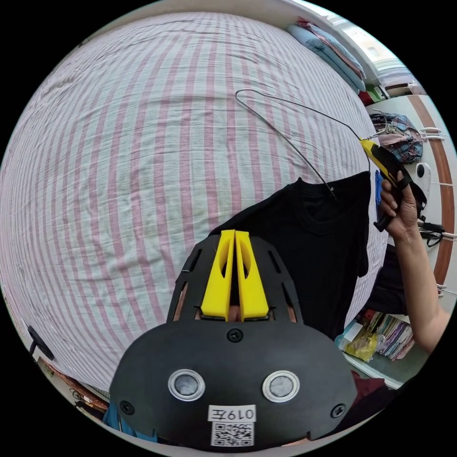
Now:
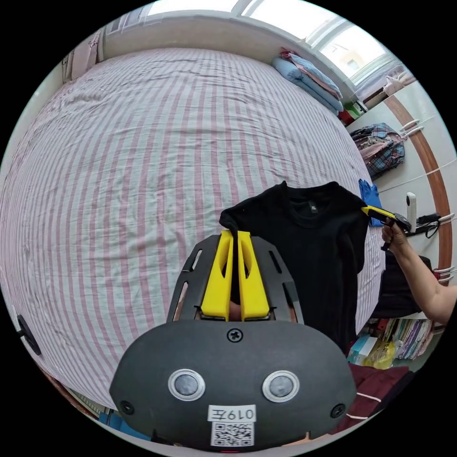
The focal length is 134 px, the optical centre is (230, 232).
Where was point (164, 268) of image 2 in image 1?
[153, 289]
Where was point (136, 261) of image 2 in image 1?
[121, 282]
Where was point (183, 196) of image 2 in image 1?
[164, 200]
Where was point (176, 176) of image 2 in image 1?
[154, 171]
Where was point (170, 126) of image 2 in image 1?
[147, 96]
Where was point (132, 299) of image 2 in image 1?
[126, 318]
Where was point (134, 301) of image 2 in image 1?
[127, 319]
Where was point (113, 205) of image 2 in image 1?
[83, 219]
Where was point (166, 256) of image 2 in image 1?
[152, 277]
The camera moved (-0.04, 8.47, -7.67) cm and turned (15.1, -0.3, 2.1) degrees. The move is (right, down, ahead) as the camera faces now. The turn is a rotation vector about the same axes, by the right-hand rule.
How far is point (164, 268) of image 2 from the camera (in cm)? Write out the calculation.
In image 1: (153, 289)
Lens distortion: too large to triangulate
Estimated depth ≈ 25.0 cm
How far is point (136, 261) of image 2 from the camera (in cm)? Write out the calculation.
In image 1: (121, 282)
Lens distortion: too large to triangulate
Estimated depth ≈ 23.3 cm
